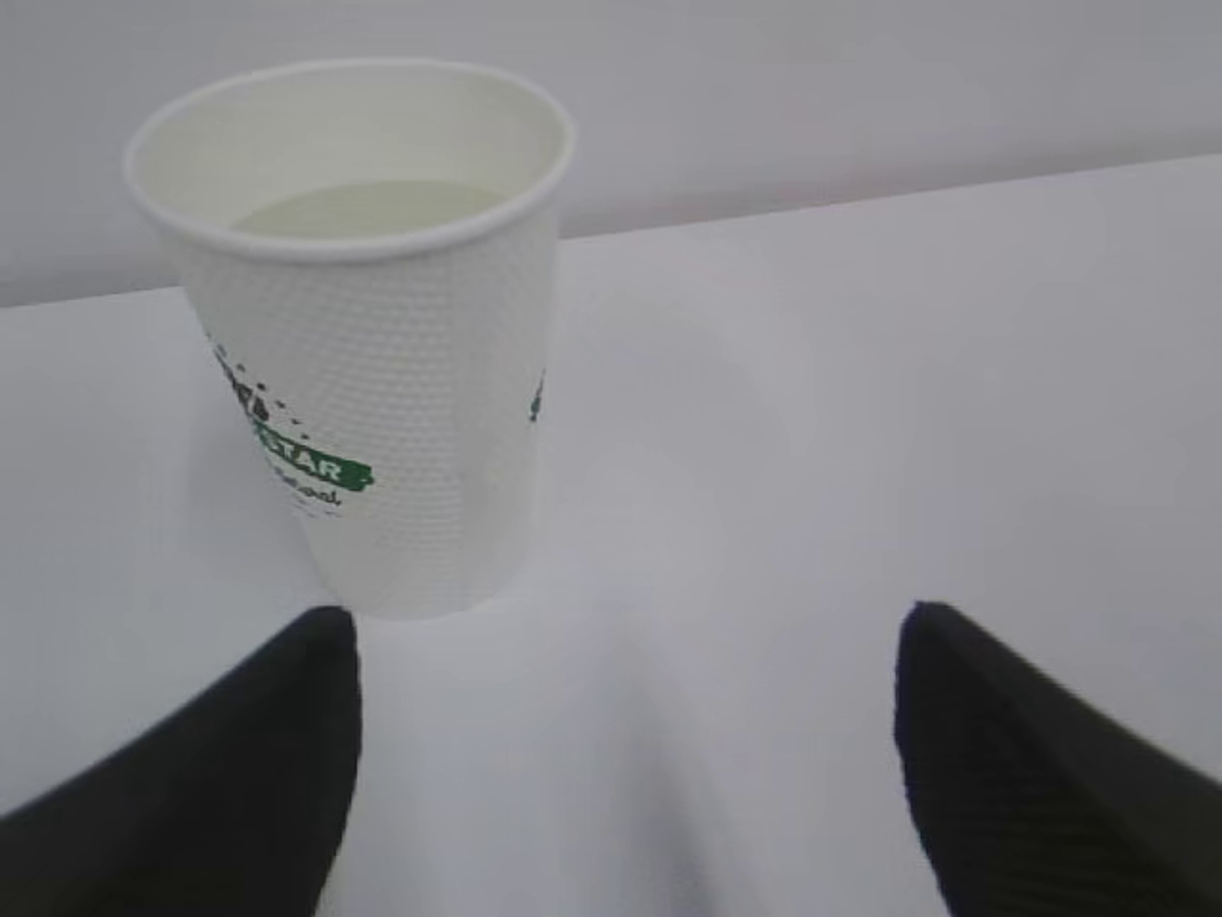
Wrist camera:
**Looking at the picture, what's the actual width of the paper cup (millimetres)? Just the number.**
74

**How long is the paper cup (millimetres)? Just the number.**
116

